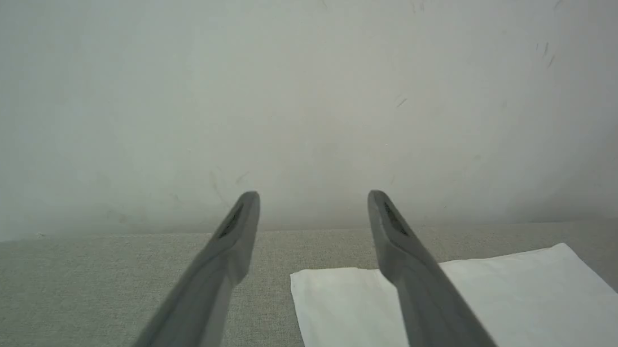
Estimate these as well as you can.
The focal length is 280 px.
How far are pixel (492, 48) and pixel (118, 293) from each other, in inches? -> approximately 17.6 inches
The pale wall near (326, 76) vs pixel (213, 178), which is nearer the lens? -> the pale wall near (326, 76)
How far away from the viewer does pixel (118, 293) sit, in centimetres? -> approximately 26.3 centimetres
